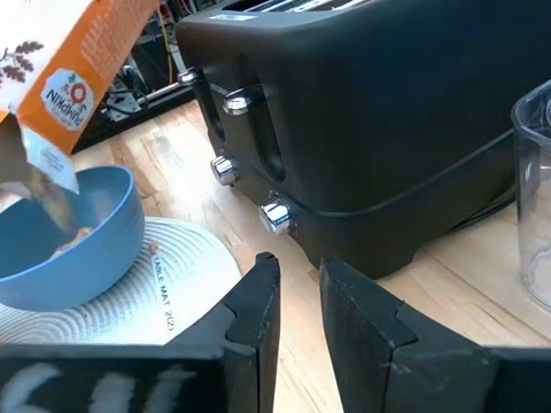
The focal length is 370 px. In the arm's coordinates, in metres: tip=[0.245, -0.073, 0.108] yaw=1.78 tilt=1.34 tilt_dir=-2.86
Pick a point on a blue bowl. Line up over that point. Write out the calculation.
Blue bowl: at (54, 243)
Where the gripper would land: below the image
Error right in the image ≈ -0.256 m
Error up in the image ≈ 0.203 m
Image right, in the arm's axes = (cos(yaw), sin(yaw)) = (cos(1.78), sin(1.78)) = (-0.208, 0.978)
Image up, in the arm's axes = (-sin(yaw), cos(yaw)) = (-0.978, -0.208)
Move = error right × image right + error up × image up = -0.256 × (-0.208, 0.978) + 0.203 × (-0.978, -0.208) = (-0.145, -0.293) m
New position = tip + move = (0.245, -0.073) + (-0.145, -0.293) = (0.100, -0.366) m
Distance to move = √((-0.145)² + (-0.293)²) = 0.327 m
Lined up to begin with (within 0.02 m)? 0.327 ≥ 0.02, so no
